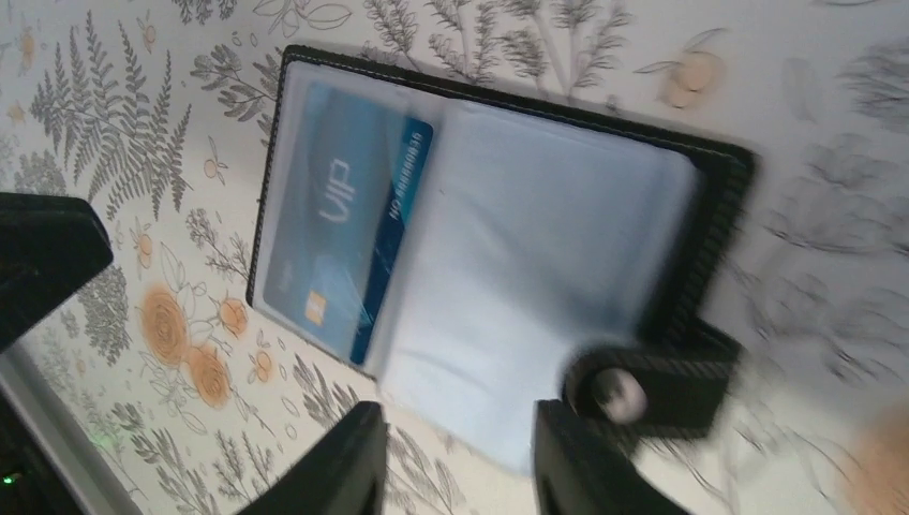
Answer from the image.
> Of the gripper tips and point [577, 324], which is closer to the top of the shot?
Point [577, 324]
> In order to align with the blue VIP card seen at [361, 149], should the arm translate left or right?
Left
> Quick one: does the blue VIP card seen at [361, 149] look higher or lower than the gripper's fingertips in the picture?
Higher
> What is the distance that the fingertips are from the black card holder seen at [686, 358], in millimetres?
48 mm
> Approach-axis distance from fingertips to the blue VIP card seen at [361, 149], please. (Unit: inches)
3.0 in
